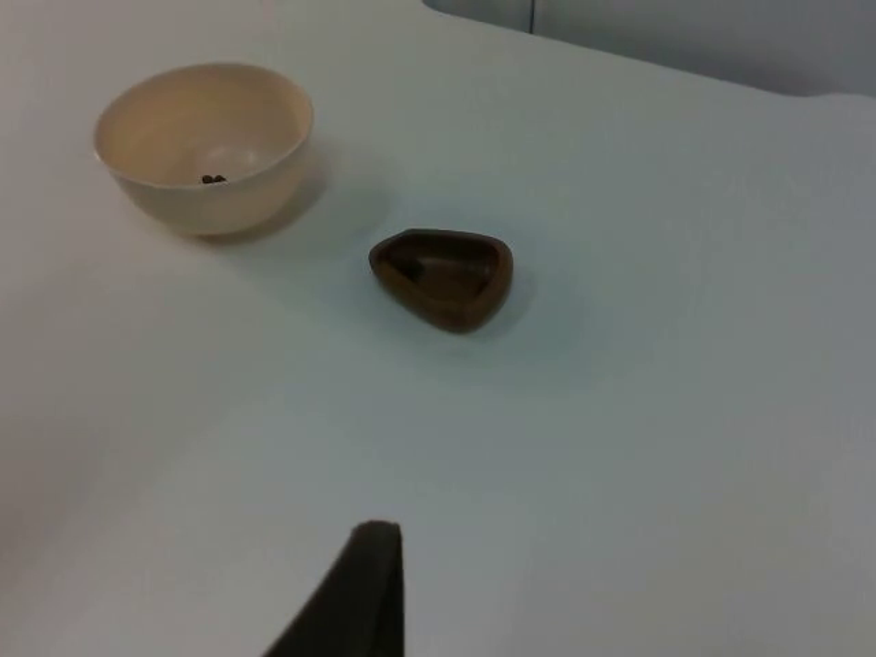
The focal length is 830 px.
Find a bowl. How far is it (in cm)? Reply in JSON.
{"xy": [233, 123], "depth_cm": 62.4}
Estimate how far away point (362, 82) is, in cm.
71.3
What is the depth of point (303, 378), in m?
0.50
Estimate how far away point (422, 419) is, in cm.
47.7
